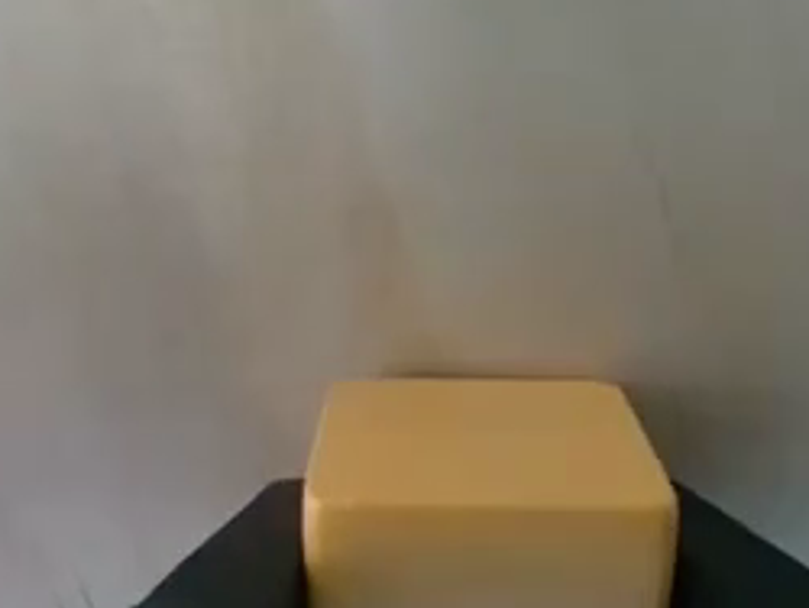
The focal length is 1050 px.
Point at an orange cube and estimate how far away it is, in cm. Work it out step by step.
Position in the image: (487, 593)
Edges: (309, 601), (668, 601)
Apparent size = 668 − 309 = 359 px
True size ≈ 2.9 cm
Distance = focal length × true size ÷ apparent size = 1050 × 2.9 ÷ 359 = 8.5 cm
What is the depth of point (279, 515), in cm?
9.5
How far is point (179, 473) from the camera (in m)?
0.122
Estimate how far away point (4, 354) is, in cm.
12.0
